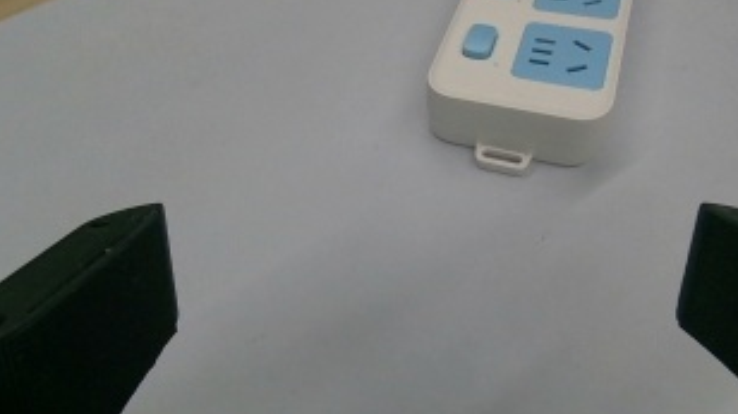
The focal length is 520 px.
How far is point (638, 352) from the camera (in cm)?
16.7
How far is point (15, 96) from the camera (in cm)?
27.1
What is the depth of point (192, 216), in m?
0.216
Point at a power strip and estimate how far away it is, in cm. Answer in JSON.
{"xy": [528, 63], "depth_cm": 20.3}
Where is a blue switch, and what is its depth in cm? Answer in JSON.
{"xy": [482, 37], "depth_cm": 21.2}
